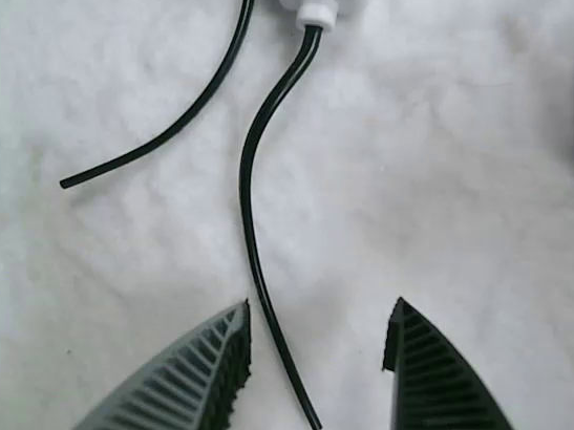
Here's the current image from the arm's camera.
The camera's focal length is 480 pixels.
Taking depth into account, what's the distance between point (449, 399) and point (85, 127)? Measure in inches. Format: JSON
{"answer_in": 4.9}

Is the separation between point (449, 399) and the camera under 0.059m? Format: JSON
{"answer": false}

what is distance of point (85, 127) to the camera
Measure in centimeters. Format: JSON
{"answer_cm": 14.7}

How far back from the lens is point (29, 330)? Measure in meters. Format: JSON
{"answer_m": 0.151}

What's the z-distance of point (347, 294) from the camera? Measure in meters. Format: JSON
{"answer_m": 0.136}

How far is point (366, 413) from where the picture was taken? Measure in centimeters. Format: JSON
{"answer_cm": 13.7}

